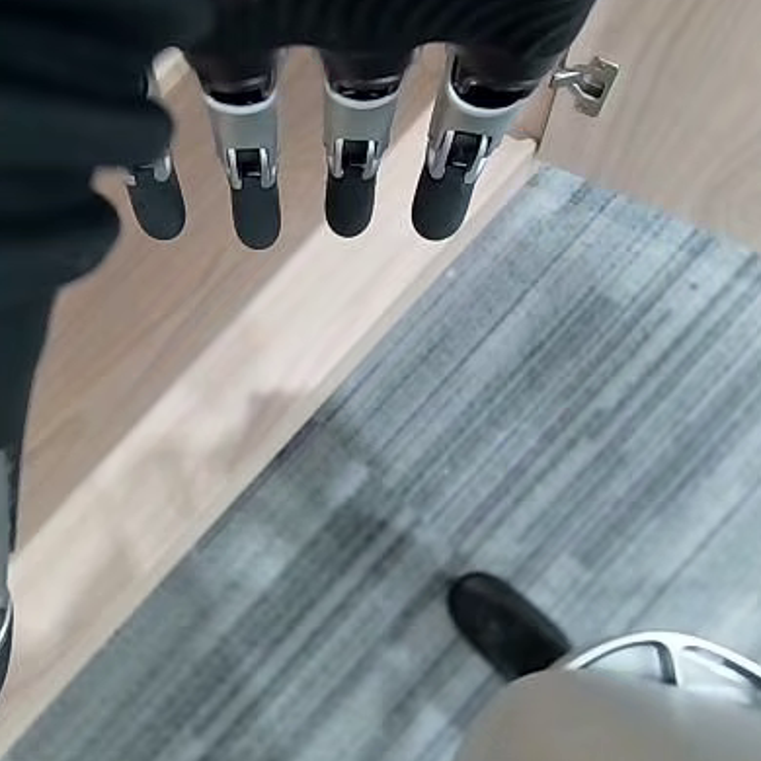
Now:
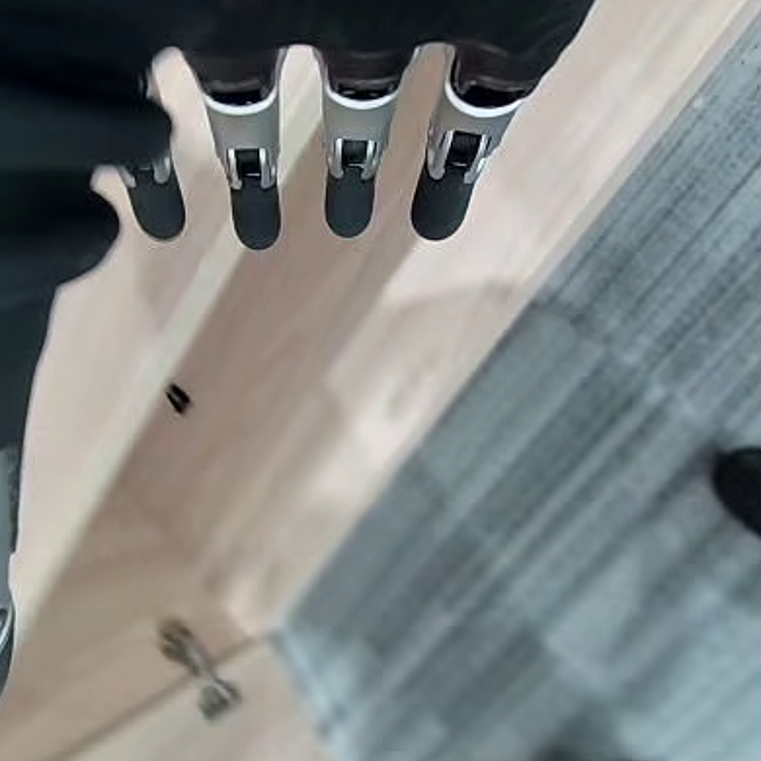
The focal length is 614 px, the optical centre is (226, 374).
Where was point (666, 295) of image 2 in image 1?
[418, 428]
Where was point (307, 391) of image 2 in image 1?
[86, 478]
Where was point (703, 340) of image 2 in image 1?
[445, 472]
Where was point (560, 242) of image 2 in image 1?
[339, 366]
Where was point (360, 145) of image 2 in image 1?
on the gripper
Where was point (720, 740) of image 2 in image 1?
out of view
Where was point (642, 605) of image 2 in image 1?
[383, 729]
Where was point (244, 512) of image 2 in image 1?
out of view
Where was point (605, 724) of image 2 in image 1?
out of view
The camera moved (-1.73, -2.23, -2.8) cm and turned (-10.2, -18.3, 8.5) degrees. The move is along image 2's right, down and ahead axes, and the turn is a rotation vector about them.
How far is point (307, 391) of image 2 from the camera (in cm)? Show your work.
Same point in image 1: (86, 478)
Lens distortion: small
Without the rotation = (86, 478) rotated by (10.2, 18.3, -8.5) degrees = (293, 371)
Parallax in y = 371 − 391 = -20 px
Pixels from centre = 371 − 374 = -3 px
Depth = (focal length × move down − pixels from centre × move ahead) / parallax = (614 × (-2.23) − (-3) × (-2.8)) / (-20) = (-1369.22 − 8.4) / (-20) = -1377.62 / (-20) = 68.9 cm
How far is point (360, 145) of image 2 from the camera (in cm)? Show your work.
Same point in image 1: it moves with the camera, so can't triangulate
Depth by eye ≈ 15.4 cm
